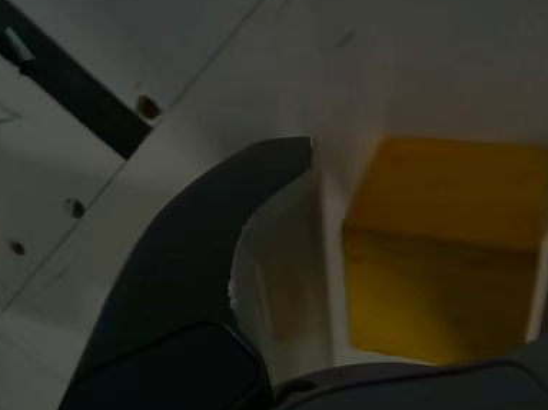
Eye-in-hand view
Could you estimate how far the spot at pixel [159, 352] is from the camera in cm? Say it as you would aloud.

seven centimetres

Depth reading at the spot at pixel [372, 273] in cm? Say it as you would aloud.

eleven centimetres

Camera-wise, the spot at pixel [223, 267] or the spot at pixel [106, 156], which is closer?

the spot at pixel [223, 267]

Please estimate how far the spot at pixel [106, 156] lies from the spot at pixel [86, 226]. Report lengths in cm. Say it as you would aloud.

four centimetres

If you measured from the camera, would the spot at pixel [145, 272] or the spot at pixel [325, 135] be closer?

the spot at pixel [145, 272]

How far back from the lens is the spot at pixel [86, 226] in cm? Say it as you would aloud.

twenty-two centimetres

